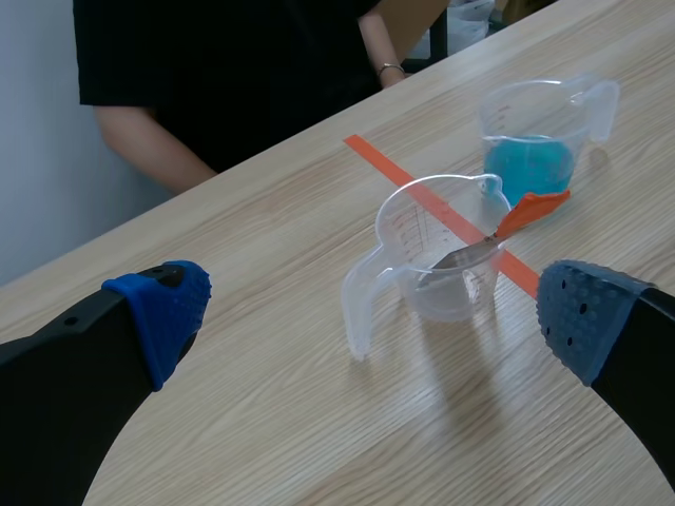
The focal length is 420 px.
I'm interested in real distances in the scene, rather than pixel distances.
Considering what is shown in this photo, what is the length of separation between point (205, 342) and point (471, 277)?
23.8 centimetres

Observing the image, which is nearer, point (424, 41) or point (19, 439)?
point (19, 439)

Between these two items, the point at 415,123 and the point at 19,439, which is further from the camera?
the point at 415,123

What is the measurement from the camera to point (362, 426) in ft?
0.969

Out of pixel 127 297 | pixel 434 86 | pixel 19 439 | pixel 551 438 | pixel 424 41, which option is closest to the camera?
pixel 19 439

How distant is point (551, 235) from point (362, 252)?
0.170 m

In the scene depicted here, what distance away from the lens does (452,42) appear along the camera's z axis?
6.944ft

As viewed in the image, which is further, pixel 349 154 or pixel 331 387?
pixel 349 154

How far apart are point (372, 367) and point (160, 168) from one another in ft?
1.625

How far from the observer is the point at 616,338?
0.082 m

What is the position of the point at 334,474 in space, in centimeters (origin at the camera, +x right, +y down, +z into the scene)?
(-0.4, 14.4, 27.8)

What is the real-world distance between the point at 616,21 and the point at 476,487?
2.124 feet

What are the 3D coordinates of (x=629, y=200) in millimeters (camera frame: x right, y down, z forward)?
(262, -55, 373)

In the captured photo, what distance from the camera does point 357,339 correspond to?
33.7 centimetres

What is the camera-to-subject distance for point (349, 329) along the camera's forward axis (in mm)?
344

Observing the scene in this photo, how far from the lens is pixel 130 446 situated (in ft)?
1.056

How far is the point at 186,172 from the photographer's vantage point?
0.657 m

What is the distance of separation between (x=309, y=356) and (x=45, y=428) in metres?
0.282

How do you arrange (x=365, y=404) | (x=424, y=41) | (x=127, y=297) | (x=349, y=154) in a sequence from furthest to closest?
(x=424, y=41) → (x=349, y=154) → (x=365, y=404) → (x=127, y=297)

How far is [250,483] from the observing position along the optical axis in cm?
28.6

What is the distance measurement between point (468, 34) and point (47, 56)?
2072 millimetres

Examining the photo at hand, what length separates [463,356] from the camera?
1.025ft

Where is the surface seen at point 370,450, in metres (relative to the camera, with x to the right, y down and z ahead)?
(0.021, 0.130, 0.284)
